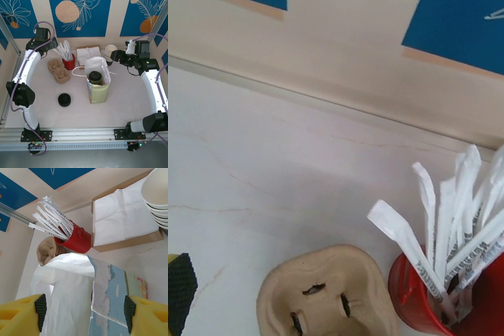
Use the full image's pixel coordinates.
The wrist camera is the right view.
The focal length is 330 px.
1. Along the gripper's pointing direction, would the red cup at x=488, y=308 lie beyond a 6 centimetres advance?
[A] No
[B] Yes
B
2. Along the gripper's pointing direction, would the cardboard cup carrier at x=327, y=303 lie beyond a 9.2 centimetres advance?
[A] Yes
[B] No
A
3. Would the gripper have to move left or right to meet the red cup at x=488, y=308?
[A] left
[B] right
B
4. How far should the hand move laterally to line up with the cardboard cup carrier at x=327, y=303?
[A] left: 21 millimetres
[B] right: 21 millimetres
A
